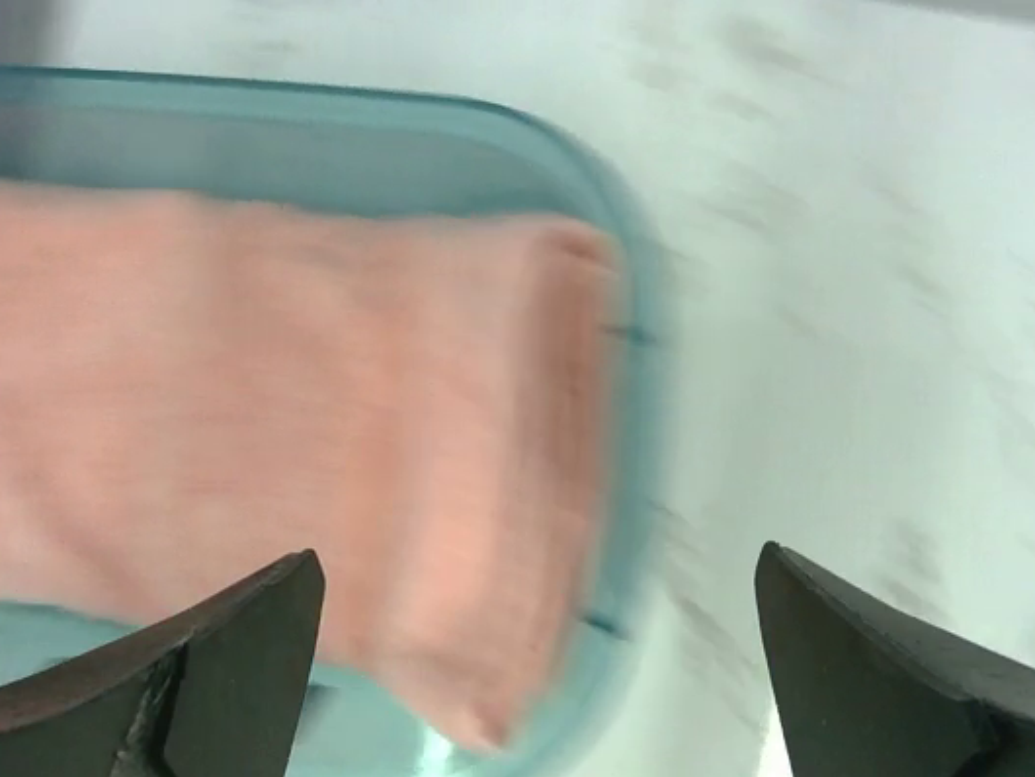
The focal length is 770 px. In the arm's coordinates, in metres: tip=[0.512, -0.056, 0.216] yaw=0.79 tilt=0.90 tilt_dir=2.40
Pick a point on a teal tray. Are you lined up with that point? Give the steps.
Teal tray: pixel (373, 155)
Where the gripper would land if lowered vertically: (557, 531)
Error right in the image ≈ -0.083 m
Error up in the image ≈ 0.162 m
Image right, in the arm's axes = (cos(yaw), sin(yaw)) = (cos(0.79), sin(0.79)) = (0.704, 0.710)
Image up, in the arm's axes = (-sin(yaw), cos(yaw)) = (-0.710, 0.704)
Move = error right * image right + error up * image up = -0.083 * (0.704, 0.710) + 0.162 * (-0.710, 0.704) = (-0.173, 0.055) m
Goal = tip + move = (0.512, -0.056) + (-0.173, 0.055) = (0.339, -0.001) m
Length of the move = sqrt((-0.173)^2 + 0.055^2) = 0.182 m
Lined up (within 0.02 m)? 0.182 >= 0.02, so no
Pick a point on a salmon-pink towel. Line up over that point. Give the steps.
Salmon-pink towel: pixel (170, 389)
Where the gripper would land if lowered vertically: (557, 531)
Error right in the image ≈ -0.167 m
Error up in the image ≈ 0.057 m
Image right, in the arm's axes = (cos(yaw), sin(yaw)) = (cos(0.79), sin(0.79)) = (0.704, 0.710)
Image up, in the arm's axes = (-sin(yaw), cos(yaw)) = (-0.710, 0.704)
Move = error right * image right + error up * image up = -0.167 * (0.704, 0.710) + 0.057 * (-0.710, 0.704) = (-0.158, -0.078) m
Goal = tip + move = (0.512, -0.056) + (-0.158, -0.078) = (0.354, -0.134) m
Length of the move = sqrt((-0.158)^2 + (-0.078)^2) = 0.176 m
Already lined up (within 0.02 m)? 0.176 >= 0.02, so no
